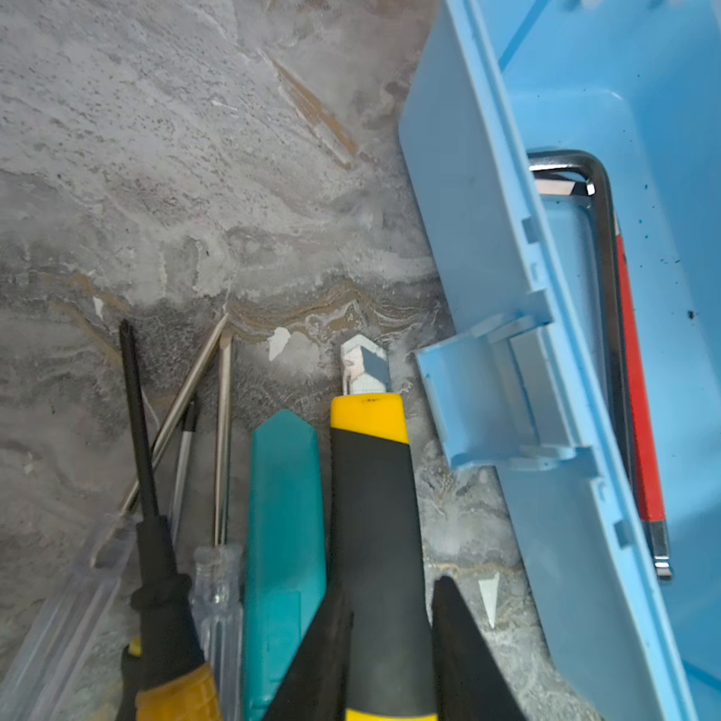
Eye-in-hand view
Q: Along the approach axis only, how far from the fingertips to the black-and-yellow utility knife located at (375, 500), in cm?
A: 5.2 cm
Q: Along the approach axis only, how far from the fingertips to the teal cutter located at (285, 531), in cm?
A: 4.4 cm
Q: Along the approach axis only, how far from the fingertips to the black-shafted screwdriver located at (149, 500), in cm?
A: 3.8 cm
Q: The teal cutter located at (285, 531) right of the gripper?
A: no
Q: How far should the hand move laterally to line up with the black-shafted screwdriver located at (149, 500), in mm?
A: 75 mm left
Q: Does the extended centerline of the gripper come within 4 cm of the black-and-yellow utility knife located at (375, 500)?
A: yes
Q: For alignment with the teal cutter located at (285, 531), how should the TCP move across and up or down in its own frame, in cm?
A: 3.6 cm left and 2.4 cm down
